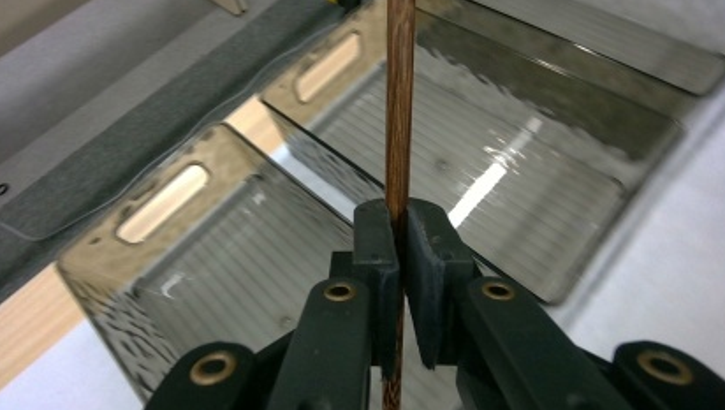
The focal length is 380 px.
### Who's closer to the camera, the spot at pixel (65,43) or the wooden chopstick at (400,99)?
wooden chopstick at (400,99)

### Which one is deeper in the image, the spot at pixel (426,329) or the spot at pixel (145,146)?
spot at pixel (145,146)

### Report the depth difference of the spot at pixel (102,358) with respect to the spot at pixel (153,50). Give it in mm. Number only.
-1304

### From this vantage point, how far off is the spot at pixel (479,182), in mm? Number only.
323

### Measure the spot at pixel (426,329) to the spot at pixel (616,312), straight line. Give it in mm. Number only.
252

